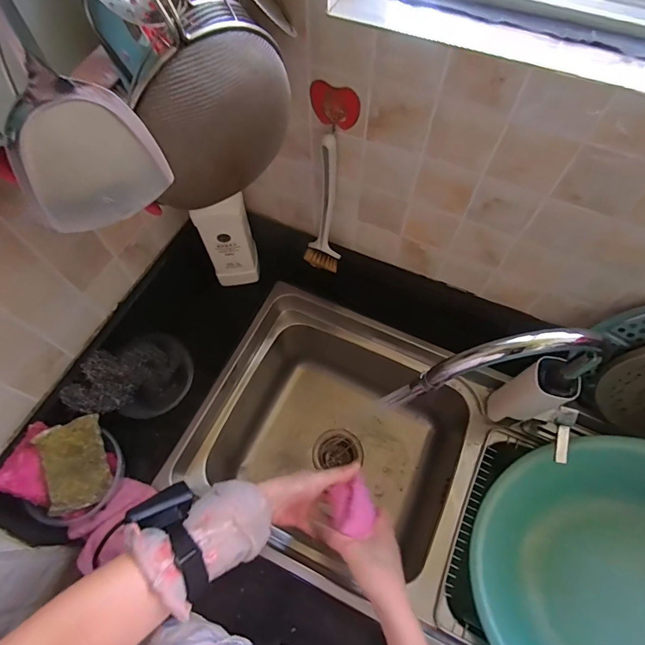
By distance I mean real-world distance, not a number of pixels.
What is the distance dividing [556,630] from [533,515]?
148 mm

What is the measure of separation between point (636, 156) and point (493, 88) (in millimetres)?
150

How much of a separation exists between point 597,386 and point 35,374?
32.36 inches

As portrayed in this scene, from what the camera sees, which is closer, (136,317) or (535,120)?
(535,120)

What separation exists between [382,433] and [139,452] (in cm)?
51.3

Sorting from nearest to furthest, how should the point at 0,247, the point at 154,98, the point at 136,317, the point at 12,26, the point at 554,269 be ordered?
the point at 12,26, the point at 154,98, the point at 0,247, the point at 554,269, the point at 136,317

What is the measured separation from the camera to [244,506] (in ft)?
1.522

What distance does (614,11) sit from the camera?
0.378 m

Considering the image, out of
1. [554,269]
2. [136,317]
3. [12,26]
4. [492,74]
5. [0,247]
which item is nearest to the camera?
[12,26]

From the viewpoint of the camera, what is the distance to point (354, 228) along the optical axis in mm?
656

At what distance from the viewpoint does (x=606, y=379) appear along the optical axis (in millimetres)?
605

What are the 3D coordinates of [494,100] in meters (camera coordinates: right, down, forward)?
(0.167, -0.216, 0.393)

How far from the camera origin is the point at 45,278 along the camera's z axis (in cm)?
50.7

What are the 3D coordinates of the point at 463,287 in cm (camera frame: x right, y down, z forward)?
(22.8, -5.7, 65.3)

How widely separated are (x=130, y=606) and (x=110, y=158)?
1.276ft

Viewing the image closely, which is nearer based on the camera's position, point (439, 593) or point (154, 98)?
point (154, 98)

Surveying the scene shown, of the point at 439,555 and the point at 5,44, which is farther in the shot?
the point at 439,555

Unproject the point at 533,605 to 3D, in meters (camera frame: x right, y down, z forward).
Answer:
(0.312, 0.420, 0.599)

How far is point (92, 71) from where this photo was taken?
12.60 inches

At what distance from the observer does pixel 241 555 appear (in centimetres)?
45.0

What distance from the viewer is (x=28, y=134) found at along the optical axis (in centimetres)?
26.1

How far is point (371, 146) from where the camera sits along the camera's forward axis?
511mm

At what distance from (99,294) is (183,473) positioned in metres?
0.314
